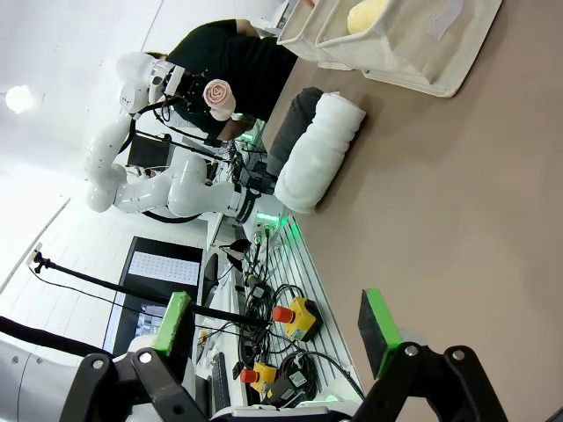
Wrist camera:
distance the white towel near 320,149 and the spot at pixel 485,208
29.8 cm
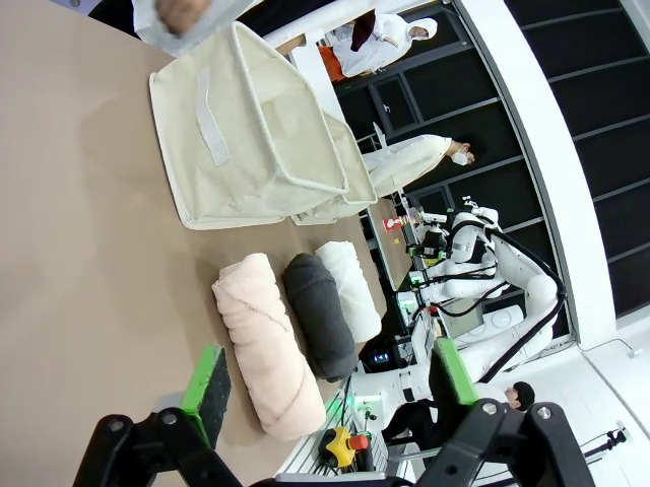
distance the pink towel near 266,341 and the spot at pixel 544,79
477.1 cm
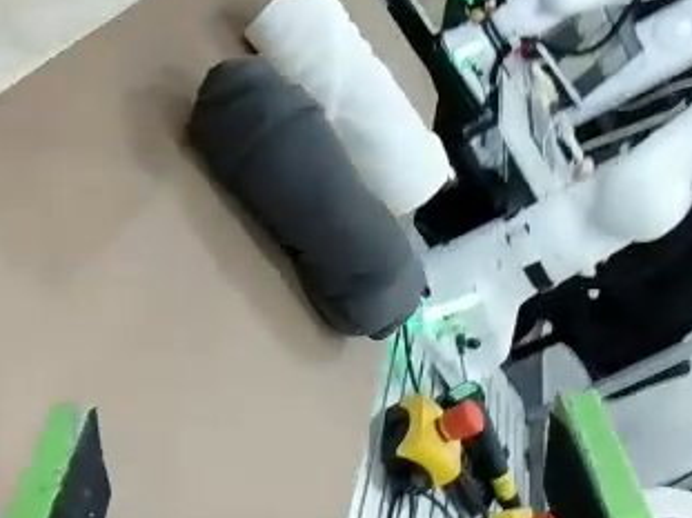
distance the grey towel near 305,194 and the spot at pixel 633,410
304.9 cm
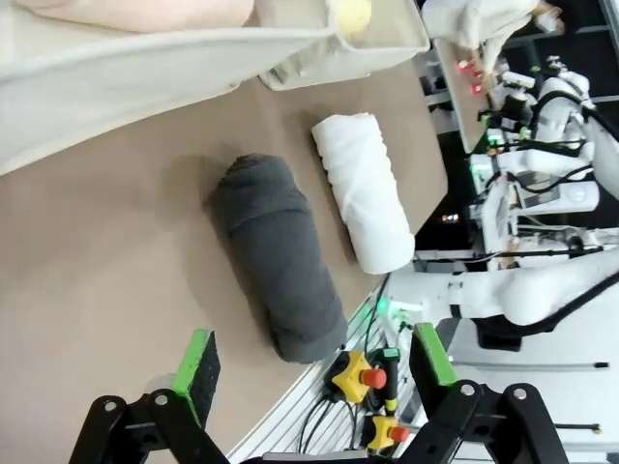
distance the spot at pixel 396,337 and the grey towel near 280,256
62.0 cm
